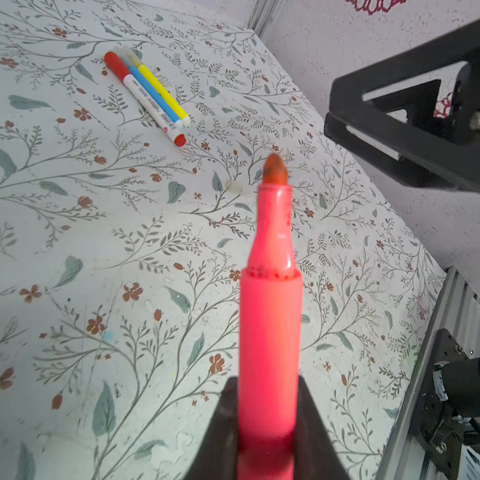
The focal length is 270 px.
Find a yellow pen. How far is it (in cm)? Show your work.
Pixel: (126, 51)
Edges: (123, 46), (189, 124)
Span in pixels = sqrt((189 - 123)^2 + (124 - 46)^2) = 102 px
True span ≈ 13.9 cm
Depth = focal length * true span / span in pixels = 270 * 13.9 / 102 = 36.8 cm
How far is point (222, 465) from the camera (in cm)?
5.9
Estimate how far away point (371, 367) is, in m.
0.341
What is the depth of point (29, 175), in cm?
24.0
